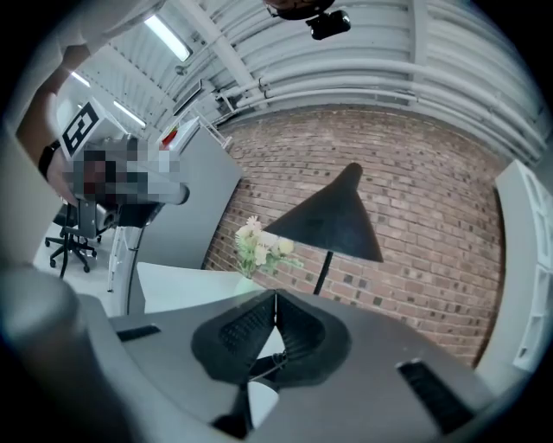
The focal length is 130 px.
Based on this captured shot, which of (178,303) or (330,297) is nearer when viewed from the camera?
(178,303)

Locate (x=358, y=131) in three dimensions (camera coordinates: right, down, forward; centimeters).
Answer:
(65.5, -71.6, 83.8)

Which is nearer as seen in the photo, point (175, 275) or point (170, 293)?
point (170, 293)

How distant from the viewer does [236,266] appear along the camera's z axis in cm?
86.5

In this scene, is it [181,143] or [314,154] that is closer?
[181,143]

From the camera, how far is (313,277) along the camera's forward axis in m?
0.652

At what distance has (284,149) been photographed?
3.485ft

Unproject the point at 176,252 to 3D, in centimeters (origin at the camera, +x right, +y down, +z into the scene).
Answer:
(-64.7, 20.5, 70.8)

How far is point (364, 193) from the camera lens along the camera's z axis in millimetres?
684

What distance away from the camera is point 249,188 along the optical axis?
106.3 cm

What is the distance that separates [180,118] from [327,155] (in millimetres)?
1372

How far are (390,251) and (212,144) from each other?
122.3 cm

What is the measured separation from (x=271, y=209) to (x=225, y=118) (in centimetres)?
191.4

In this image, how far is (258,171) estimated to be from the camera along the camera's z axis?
1.087 metres

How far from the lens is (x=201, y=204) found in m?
0.806

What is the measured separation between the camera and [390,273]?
499 mm

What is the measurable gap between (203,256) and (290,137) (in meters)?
1.272

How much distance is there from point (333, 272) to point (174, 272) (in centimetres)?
74.3

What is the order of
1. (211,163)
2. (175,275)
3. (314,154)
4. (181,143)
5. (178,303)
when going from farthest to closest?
(314,154) → (211,163) → (181,143) → (175,275) → (178,303)

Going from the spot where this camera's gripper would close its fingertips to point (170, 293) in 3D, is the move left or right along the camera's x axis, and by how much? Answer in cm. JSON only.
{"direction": "left", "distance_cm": 32.6}

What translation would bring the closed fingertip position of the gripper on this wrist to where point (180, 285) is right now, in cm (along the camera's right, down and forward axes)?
(-34.6, 18.2, 27.6)

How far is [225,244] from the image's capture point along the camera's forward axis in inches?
38.12

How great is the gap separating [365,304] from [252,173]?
121.5 centimetres

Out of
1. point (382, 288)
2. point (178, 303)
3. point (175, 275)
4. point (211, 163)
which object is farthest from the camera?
point (211, 163)

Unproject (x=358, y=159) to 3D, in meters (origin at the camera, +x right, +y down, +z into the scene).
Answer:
(0.554, -0.416, 0.765)

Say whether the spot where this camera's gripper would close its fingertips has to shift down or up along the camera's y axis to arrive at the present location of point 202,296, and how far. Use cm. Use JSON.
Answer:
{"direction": "down", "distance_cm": 21.5}

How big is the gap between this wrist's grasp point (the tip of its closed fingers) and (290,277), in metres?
0.655
